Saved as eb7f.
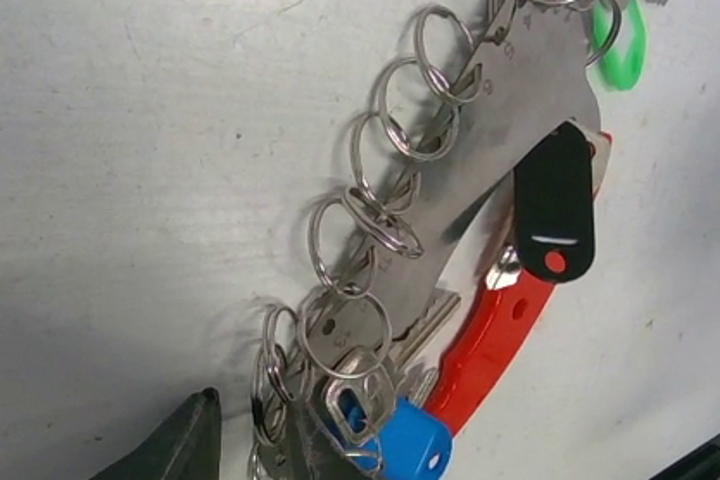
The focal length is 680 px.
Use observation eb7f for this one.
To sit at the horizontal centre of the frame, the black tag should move left.
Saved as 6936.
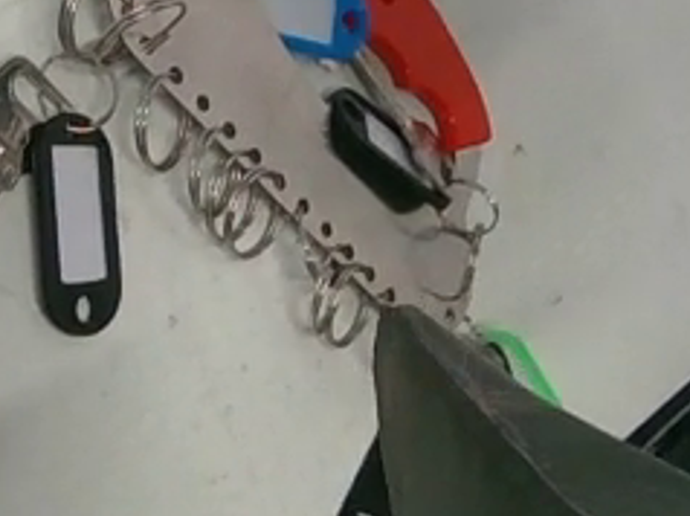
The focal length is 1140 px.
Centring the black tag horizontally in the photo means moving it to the right.
